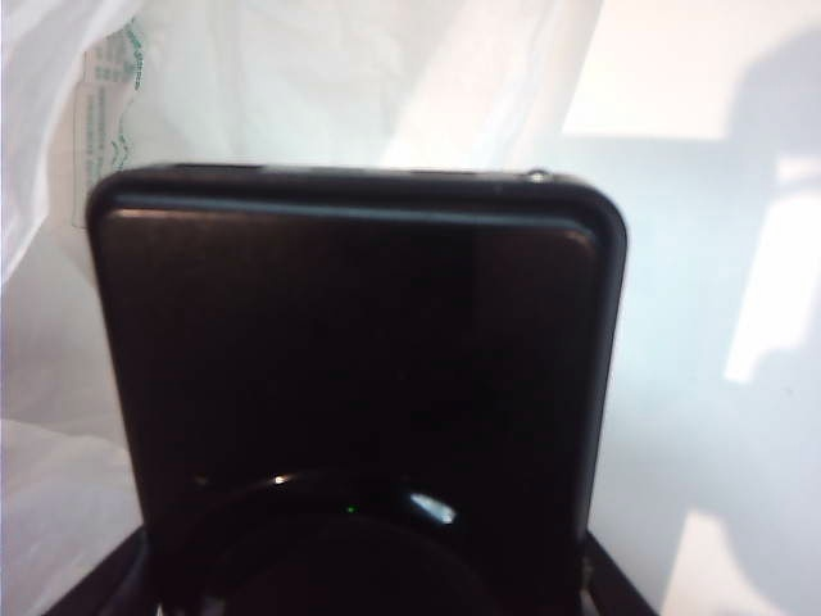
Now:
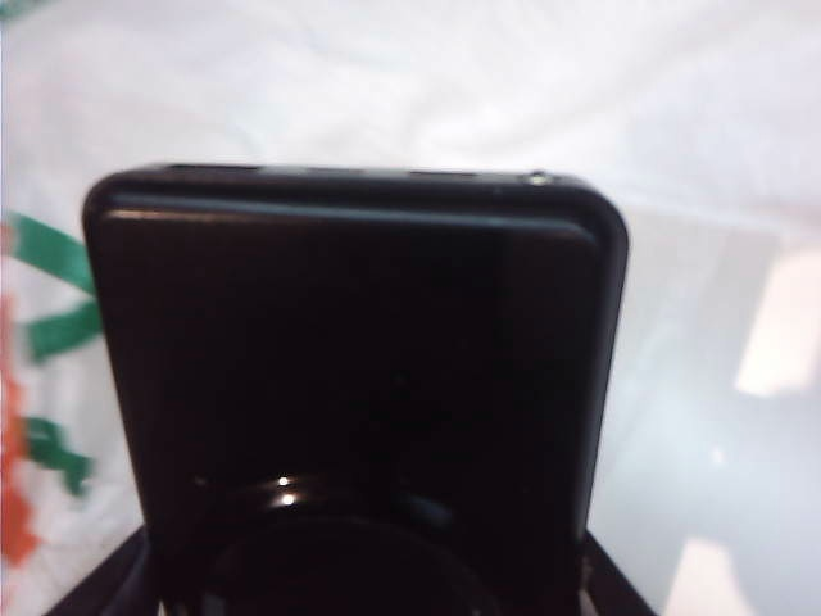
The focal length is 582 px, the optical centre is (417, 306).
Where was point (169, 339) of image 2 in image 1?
on the gripper
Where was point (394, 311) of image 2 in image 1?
moved
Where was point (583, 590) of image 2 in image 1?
on the gripper
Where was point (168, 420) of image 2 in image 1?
on the gripper
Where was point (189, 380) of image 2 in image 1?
on the gripper
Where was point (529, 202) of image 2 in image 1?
on the gripper
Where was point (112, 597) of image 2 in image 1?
on the gripper
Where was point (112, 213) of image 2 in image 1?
on the gripper
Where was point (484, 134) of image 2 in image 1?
out of view
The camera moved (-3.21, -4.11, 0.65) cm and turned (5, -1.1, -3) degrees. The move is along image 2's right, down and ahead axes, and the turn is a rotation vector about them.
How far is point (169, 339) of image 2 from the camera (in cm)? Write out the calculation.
Match in image 1: it moves with the camera, so can't triangulate
Estimated depth ≈ 7.9 cm
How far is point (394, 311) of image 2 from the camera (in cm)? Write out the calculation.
Match in image 1: it moved, so can't triangulate
Estimated depth ≈ 7.4 cm
